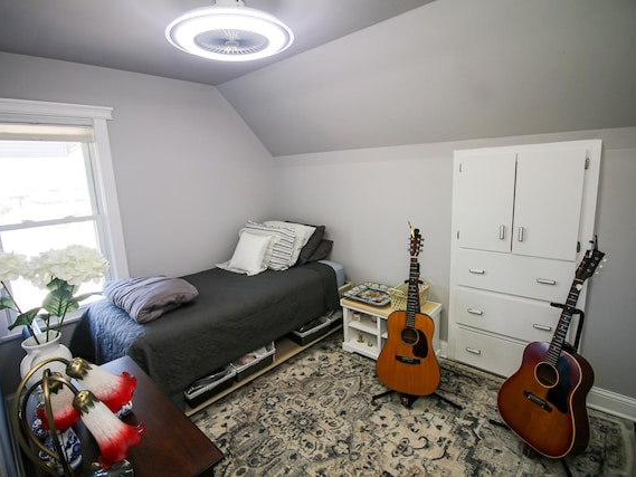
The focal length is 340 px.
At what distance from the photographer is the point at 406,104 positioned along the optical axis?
2.39m

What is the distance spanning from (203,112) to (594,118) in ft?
9.49

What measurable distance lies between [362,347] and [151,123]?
255 centimetres

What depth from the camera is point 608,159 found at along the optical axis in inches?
77.2

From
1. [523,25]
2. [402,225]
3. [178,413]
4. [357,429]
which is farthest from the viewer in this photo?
[402,225]

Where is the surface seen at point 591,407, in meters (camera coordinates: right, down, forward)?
(1.70, 1.05, 2.16)

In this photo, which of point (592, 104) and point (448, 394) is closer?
point (592, 104)

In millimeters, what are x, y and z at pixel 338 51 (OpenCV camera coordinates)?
(129, -1223, 2214)

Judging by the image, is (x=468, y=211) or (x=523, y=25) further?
(x=468, y=211)

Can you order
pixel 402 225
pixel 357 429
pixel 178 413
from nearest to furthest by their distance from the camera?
pixel 178 413 < pixel 357 429 < pixel 402 225

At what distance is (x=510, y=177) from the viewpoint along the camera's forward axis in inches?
86.3

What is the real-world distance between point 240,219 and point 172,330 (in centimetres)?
172

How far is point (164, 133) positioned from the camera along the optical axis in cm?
285

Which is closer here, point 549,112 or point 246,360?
point 549,112

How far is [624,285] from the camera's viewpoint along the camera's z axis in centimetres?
201

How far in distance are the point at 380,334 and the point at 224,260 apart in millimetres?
1728

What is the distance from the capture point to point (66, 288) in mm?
1119

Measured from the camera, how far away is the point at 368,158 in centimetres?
300

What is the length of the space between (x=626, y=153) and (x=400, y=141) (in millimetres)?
1359

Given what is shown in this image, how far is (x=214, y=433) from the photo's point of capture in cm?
200

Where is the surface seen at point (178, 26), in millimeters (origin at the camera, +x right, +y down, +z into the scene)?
(-521, -789, 1236)

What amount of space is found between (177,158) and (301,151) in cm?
121

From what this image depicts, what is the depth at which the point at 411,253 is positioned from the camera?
90.1 inches
